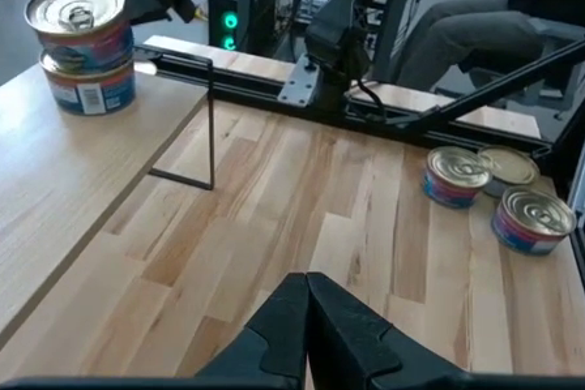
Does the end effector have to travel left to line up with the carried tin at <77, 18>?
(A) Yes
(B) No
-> (A)
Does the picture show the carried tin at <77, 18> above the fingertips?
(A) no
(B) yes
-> (B)
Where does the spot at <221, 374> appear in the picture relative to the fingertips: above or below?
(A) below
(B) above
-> (A)
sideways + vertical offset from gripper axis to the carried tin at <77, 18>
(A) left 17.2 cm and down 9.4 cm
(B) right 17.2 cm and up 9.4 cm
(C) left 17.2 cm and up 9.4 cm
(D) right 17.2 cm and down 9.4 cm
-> (C)
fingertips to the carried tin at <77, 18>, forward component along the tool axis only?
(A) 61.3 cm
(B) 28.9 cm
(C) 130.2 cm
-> (B)
